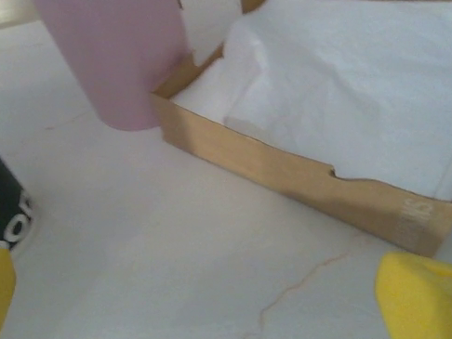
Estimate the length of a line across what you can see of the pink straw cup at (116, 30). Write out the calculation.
True span ≈ 9.8 cm
Edge pixels: (59, 48), (181, 11)
Span in the image = √((181 − 59)² + (48 − 11)²) = 127 px
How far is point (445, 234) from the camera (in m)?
0.18
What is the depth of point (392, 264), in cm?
8.7
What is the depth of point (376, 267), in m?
0.21
